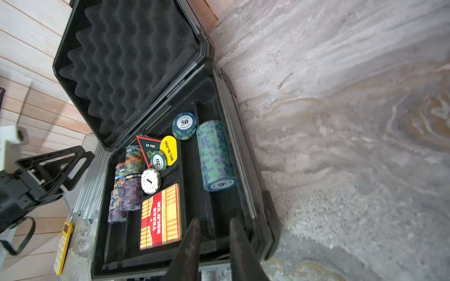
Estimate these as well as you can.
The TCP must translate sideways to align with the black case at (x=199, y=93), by 0.028 metres left.
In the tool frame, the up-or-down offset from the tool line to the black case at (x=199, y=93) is 0.038 metres up.
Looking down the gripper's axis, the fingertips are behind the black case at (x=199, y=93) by 0.183 metres.
